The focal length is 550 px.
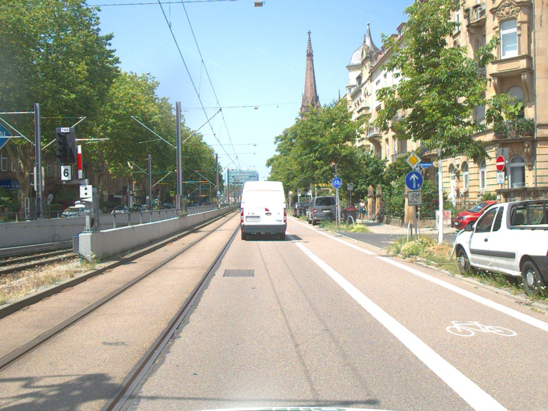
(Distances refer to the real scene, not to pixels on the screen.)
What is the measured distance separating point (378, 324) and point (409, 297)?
239 centimetres

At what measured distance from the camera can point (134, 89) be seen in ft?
236

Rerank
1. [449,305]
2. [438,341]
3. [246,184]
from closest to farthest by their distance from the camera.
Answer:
[438,341] → [449,305] → [246,184]

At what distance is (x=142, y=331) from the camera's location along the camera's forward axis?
22.2 ft

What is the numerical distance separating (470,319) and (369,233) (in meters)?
21.2

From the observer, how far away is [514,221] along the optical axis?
10.3m

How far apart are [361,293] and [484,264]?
3.13 m

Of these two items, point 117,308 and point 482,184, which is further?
point 482,184

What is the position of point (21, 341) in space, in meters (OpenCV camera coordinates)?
(-2.87, 1.47, 6.28)

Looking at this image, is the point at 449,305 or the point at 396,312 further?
the point at 449,305

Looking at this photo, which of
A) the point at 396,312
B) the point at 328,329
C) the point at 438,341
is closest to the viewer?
the point at 438,341

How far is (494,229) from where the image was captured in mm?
10755

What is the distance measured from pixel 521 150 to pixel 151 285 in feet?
90.9

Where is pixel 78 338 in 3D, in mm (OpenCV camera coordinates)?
(-2250, 1456, 6354)

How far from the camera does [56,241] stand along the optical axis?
108ft

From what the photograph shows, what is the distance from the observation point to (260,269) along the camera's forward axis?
1320 centimetres

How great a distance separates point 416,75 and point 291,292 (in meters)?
9.20

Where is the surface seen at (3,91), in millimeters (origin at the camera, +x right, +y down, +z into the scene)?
(-19572, -7819, 39903)

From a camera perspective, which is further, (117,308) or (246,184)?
(246,184)

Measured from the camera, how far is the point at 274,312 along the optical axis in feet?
26.5

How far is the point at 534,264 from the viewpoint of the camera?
9262mm

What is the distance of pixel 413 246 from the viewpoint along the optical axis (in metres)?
16.2

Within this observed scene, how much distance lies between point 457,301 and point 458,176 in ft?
108
